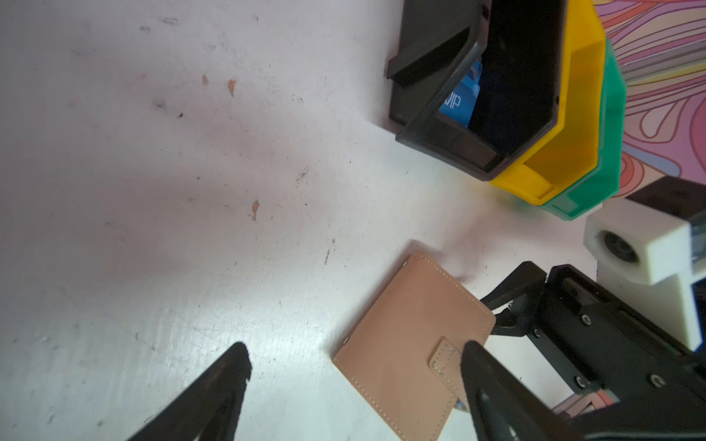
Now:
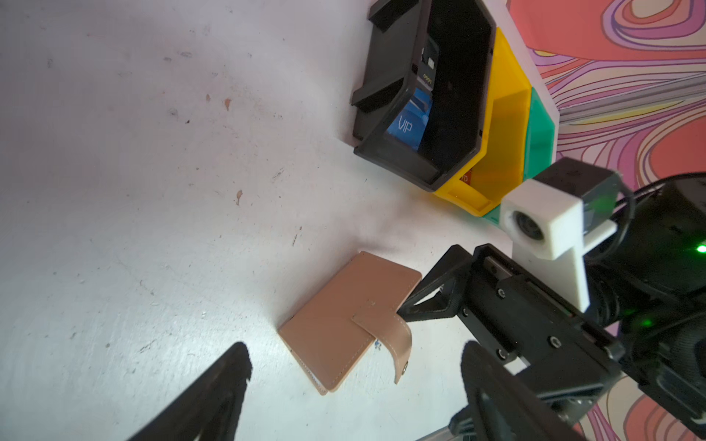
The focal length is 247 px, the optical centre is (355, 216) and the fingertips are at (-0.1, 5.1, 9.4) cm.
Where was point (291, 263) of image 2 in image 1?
[325, 286]
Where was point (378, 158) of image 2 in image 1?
[426, 145]
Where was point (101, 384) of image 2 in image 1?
out of view
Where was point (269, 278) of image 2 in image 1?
[299, 307]
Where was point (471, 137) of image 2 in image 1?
[543, 107]
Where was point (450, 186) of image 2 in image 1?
[510, 171]
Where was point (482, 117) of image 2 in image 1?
[559, 78]
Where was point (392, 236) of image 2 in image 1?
[439, 238]
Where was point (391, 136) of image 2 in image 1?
[442, 115]
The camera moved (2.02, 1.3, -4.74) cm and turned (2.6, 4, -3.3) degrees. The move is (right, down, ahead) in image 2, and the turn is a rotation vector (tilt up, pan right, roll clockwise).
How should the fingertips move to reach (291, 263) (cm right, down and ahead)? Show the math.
Same point in image 1: (325, 286)
Lens distortion: small
Corrected for the turn = (325, 286) rotated by (-2.6, -4, 3.3) degrees = (302, 297)
Disparity in y = 297 - 263 = 34 px
Pixels from centre = 297 - 216 = 81 px
Depth = (focal length × move down - pixels from centre × move ahead) / disparity = (247 × 1.3 - 81 × (-4.74)) / 34 = (321.1 - (-383.94)) / 34 = 705.04 / 34 = 20.7 cm
Right of the camera ≈ -5.3 cm
Down from the camera ≈ 3.7 cm
From the fingertips = (right, down, depth) - fingertips = (-5.3, 3.7, 20.7) - (-0.1, 5.1, 9.4) = (-5.2, -1.4, 11.3) cm
Would the fingertips close on that exact spot? no
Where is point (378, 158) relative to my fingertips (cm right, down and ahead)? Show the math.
Same point in image 1: (426, 145)
Lens distortion: small
Corrected for the turn = (426, 145) rotated by (-2.6, -4, 3.3) degrees = (410, 162)
Disparity in x = 410 - 378 = 32 px
Pixels from centre = 410 - 355 = 55 px
Depth = (focal length × move right - pixels from centre × move ahead) / disparity = (247 × 2.02 - 55 × (-4.74)) / 32 = (498.94 - (-260.7)) / 32 = 759.64 / 32 = 23.7 cm
Right of the camera ≈ 2.3 cm
Down from the camera ≈ -5.2 cm
From the fingertips = (right, down, depth) - fingertips = (2.3, -5.2, 23.7) - (-0.1, 5.1, 9.4) = (2.4, -10.3, 14.3) cm
Would the fingertips close on that exact spot? no
